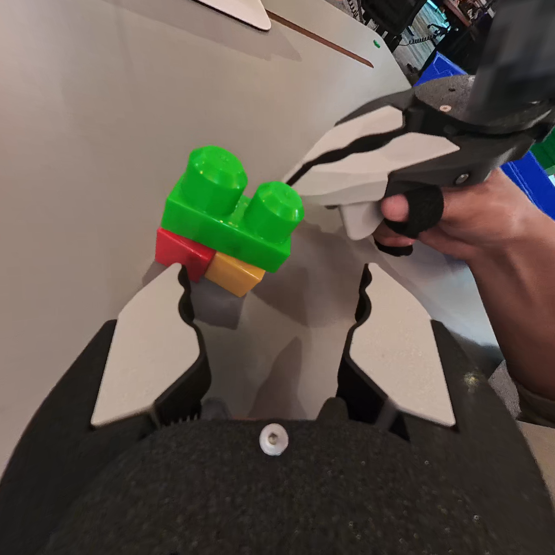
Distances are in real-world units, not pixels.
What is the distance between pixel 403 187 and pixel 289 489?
0.454 ft

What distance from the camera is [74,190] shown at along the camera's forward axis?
146 mm

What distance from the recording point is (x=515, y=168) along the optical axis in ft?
1.295

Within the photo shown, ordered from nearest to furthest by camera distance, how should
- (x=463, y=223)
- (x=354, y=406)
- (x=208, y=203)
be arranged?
(x=354, y=406) → (x=208, y=203) → (x=463, y=223)

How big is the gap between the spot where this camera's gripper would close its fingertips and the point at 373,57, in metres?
0.646

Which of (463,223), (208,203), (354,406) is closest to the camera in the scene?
(354,406)

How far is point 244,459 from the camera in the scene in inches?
1.81

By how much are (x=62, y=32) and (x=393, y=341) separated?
0.311 m

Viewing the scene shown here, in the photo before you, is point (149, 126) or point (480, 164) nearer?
point (480, 164)

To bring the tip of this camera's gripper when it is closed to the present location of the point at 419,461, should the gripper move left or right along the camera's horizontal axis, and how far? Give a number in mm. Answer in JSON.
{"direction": "right", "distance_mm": 29}

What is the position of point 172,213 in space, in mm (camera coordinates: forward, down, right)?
(111, -30, -50)

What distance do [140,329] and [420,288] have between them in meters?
0.303

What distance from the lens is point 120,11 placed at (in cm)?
21.7

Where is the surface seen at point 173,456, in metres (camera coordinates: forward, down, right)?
(0.047, 0.036, -0.021)

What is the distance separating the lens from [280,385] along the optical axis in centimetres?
16.3

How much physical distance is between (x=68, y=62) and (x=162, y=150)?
8.8cm

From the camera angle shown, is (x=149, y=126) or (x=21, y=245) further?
(x=149, y=126)

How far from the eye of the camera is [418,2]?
195.2 cm

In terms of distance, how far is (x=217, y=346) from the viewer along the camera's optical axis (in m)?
0.153

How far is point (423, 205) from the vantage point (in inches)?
5.45

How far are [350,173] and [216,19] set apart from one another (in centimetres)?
32.6

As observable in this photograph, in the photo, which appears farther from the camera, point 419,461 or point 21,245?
point 21,245

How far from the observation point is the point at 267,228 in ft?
0.373

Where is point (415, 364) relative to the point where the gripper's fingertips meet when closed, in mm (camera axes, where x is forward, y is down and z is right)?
(-74, 35, 42)

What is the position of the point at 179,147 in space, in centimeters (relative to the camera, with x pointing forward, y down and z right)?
(19.4, -10.8, -8.2)

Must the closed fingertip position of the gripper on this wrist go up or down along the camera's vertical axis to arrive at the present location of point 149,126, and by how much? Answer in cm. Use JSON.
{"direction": "up", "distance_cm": 11.2}

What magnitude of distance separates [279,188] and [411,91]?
0.432ft
